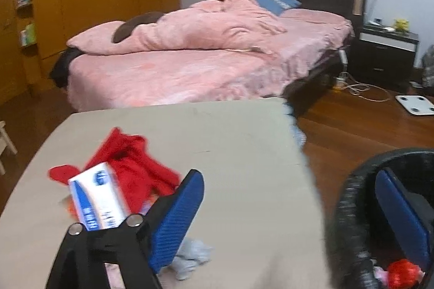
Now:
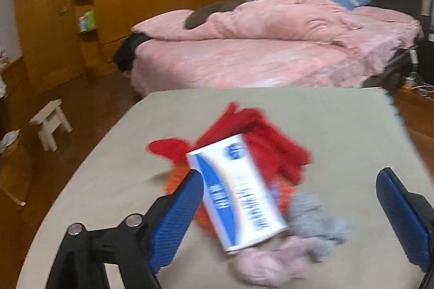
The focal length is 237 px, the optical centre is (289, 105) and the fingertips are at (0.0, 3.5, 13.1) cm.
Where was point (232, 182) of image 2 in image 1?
[98, 205]
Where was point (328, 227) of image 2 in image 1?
[185, 249]
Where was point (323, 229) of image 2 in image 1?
[181, 250]
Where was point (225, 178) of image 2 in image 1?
[93, 202]
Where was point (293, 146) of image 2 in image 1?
[163, 168]
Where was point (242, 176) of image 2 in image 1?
[105, 200]
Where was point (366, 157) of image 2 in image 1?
[242, 176]
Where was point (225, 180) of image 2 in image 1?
[94, 204]
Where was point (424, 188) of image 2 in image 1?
[303, 206]
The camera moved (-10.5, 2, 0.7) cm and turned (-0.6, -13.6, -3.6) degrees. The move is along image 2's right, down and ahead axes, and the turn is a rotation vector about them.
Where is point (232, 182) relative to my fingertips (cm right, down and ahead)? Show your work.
Same point in image 1: (98, 205)
Lens distortion: too large to triangulate
Estimated depth ≈ 20.1 cm
Right of the camera ≈ -5.1 cm
Down from the camera ≈ 6.9 cm
From the fingertips = (right, down, depth) - fingertips = (-5.1, 6.9, 20.1) - (0.0, 3.5, 13.1) = (-5.1, 3.4, 7.0) cm
Between the fingers? no
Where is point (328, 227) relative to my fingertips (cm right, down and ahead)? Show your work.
Same point in image 1: (185, 249)
Lens distortion: too large to triangulate
Estimated depth ≈ 20.5 cm
Right of the camera ≈ 3.7 cm
Down from the camera ≈ 11.9 cm
From the fingertips = (right, down, depth) - fingertips = (3.7, 11.9, 20.5) - (0.0, 3.5, 13.1) = (3.7, 8.4, 7.4) cm
Between the fingers? no
